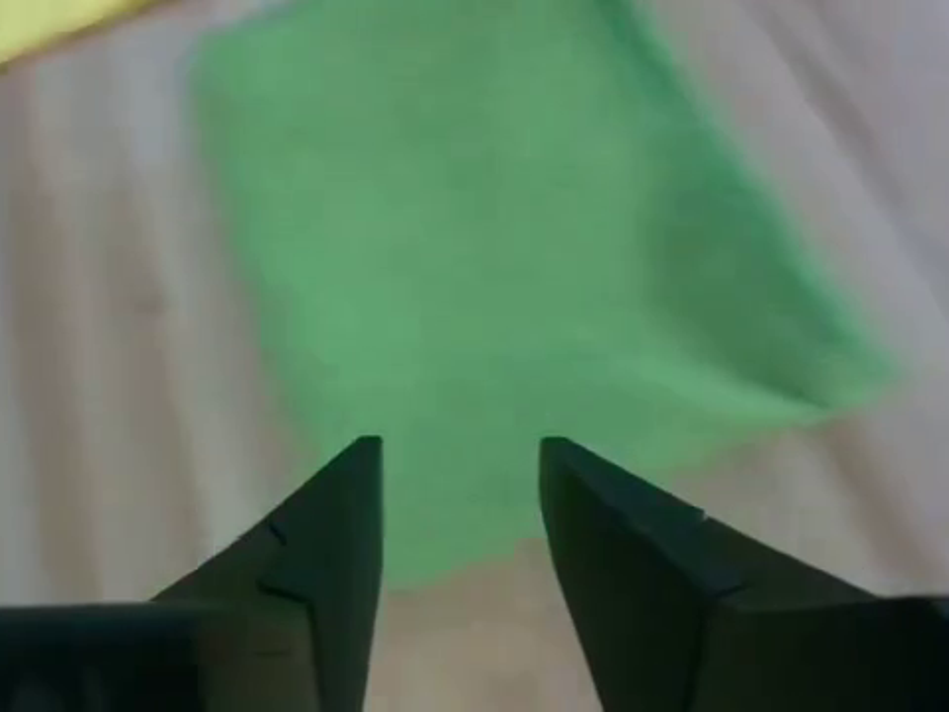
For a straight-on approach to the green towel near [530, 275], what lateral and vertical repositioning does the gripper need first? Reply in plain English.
Move 2.5 cm to the right and 0.9 cm up to align with the green towel.
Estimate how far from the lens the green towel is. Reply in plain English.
Its depth is about 19.7 cm.
